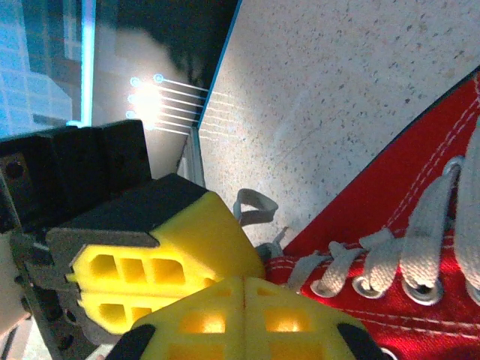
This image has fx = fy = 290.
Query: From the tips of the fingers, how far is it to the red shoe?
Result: 1.8 in
